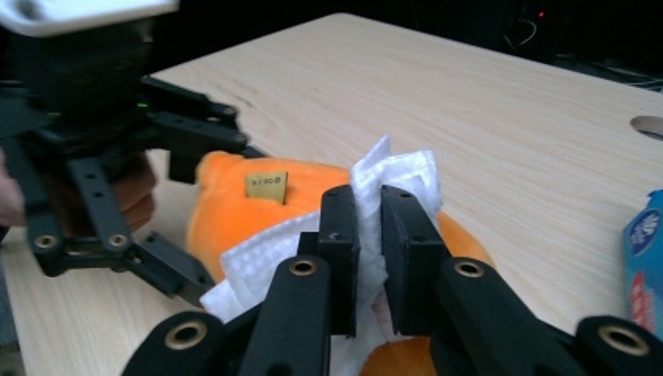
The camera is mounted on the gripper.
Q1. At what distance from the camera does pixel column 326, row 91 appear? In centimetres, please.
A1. 43.1cm.

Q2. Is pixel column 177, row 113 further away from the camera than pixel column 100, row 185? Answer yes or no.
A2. Yes.

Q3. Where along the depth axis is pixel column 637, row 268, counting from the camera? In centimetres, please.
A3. 19.2cm.

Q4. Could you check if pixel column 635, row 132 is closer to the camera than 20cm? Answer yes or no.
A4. No.

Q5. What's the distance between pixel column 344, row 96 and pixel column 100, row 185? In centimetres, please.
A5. 31.9cm.

